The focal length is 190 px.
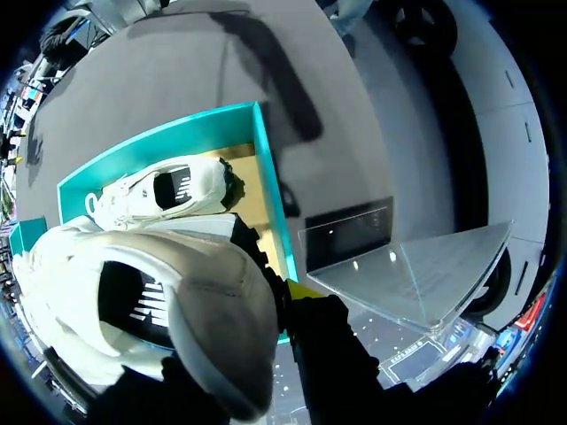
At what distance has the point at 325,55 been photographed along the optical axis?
0.317 m

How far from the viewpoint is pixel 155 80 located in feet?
0.908

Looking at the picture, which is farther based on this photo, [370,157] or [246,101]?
[370,157]

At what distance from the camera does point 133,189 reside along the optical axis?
0.204 meters

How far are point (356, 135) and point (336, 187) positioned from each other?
0.122m

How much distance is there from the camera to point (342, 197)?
0.347m

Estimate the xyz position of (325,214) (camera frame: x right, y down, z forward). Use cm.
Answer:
(9.1, 0.5, 34.5)

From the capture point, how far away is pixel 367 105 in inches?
13.35

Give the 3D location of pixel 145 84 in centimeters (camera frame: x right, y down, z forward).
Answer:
(-30.2, -29.3, 27.4)

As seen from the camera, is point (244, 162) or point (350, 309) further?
point (350, 309)

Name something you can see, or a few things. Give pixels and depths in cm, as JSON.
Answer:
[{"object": "held shoe", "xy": [164, 190], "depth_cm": 25.3}]

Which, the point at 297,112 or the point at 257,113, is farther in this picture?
the point at 297,112

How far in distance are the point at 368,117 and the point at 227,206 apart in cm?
35.3

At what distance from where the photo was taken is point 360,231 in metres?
0.358

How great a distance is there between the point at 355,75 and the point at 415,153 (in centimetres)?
24.2

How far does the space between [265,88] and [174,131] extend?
217 mm

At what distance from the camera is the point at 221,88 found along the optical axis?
0.300 metres

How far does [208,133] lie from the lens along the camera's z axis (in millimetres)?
224
